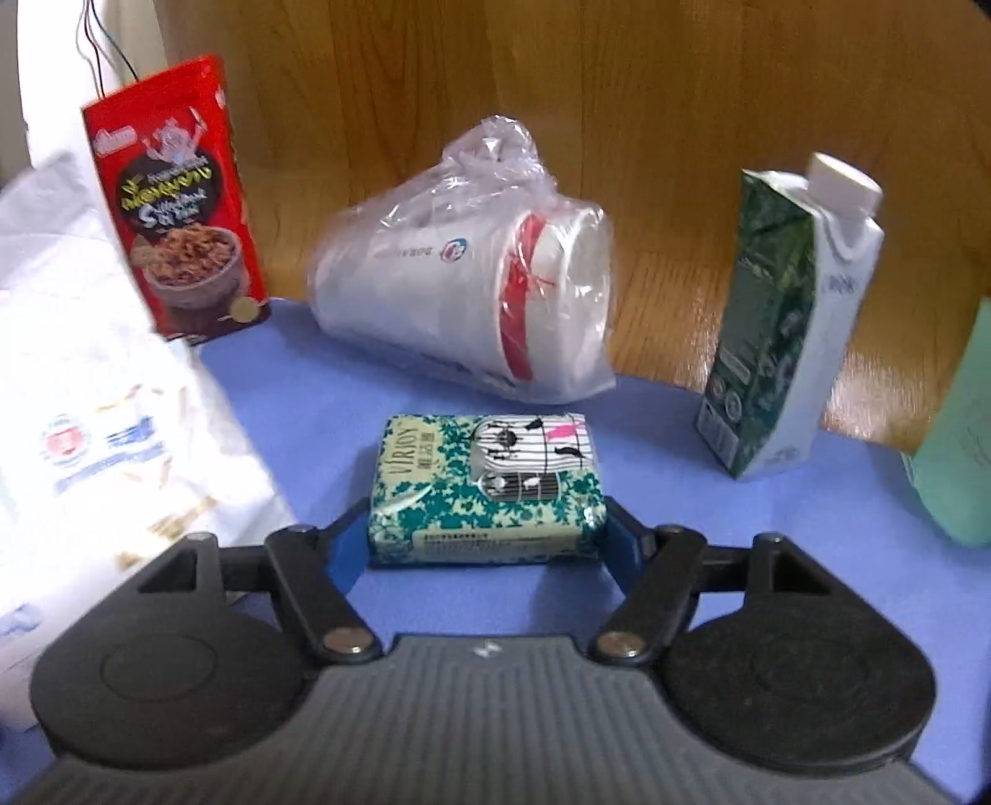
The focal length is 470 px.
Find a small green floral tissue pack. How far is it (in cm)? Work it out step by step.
Location: (469, 490)
Edge pixels: (373, 490), (601, 487)
Size in the image = √((601 - 373)² + (490 - 487)²) = 228 px
Real size ≈ 6.5 cm
Depth = focal length × real size / size in the image = 470 × 6.5 / 228 = 13.4 cm
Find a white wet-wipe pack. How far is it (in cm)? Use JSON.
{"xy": [125, 451], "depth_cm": 9.8}
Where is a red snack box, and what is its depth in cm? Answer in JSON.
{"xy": [160, 135], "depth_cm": 17.7}
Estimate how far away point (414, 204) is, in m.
0.222
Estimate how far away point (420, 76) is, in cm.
24.0
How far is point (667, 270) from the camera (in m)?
0.238
